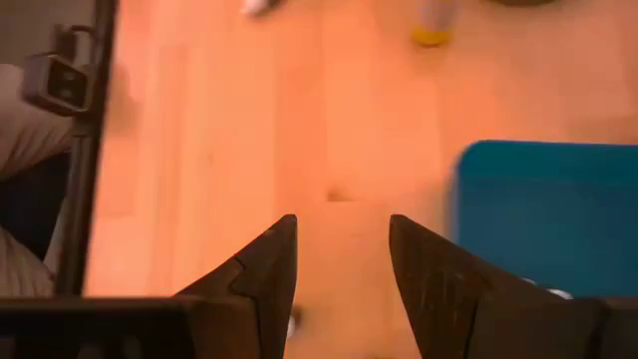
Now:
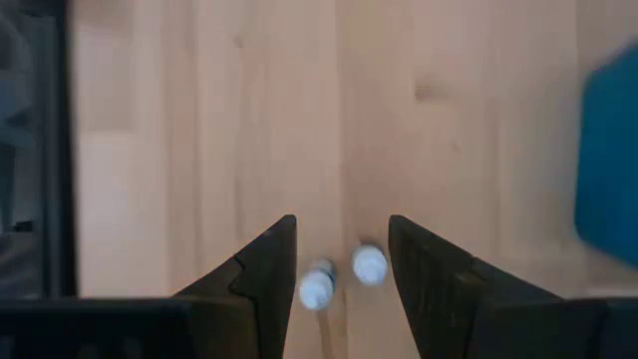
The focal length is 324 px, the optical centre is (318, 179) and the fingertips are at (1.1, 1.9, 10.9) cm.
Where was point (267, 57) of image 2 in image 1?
[228, 169]
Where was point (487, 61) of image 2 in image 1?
[381, 173]
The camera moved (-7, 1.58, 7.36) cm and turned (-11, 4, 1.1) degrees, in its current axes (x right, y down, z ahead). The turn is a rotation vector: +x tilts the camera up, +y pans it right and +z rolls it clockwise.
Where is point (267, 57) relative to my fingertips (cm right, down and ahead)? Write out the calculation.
Same point in image 1: (228, 169)
Lens distortion: small
Corrected for the turn = (228, 169) rotated by (11, -4, -1.1) degrees = (200, 107)
Shift in x = 200 - 267 = -67 px
Pixels from centre = 200 - 318 = -118 px
Depth = (focal length * move right - pixels from centre * move ahead) / shift = (324 * (-7) - (-118) * 7.36) / (-67) = (-2268 - (-868.48)) / (-67) = -1399.52 / (-67) = 20.9 cm
Right of the camera = (x - centre x) * depth / focal length = (267 - 318) * 20.9 / 324 = -3.3 cm
Down from the camera = (y - centre y) * depth / focal length = (57 - 179) * 20.9 / 324 = -7.9 cm
From the fingertips = (right, down, depth) - fingertips = (-3.3, -7.9, 20.9) - (1.1, 1.9, 10.9) = (-4.4, -9.8, 10.0) cm
If I closed now, would that point be between the fingertips? no
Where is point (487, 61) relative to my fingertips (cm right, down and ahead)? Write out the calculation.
Same point in image 1: (381, 173)
Lens distortion: small
Corrected for the turn = (381, 173) rotated by (11, -4, -1.1) degrees = (358, 109)
Shift in x = 358 - 487 = -129 px
Pixels from centre = 358 - 318 = 40 px
Depth = (focal length * move right - pixels from centre * move ahead) / shift = (324 * (-7) - 40 * 7.36) / (-129) = (-2268 - 294.4) / (-129) = -2562.4 / (-129) = 19.9 cm
Right of the camera ~ 10.6 cm
Down from the camera ~ -7.3 cm
From the fingertips = (right, down, depth) - fingertips = (10.6, -7.3, 19.9) - (1.1, 1.9, 10.9) = (9.5, -9.2, 9.0) cm
If I closed now, would that point be between the fingertips? no
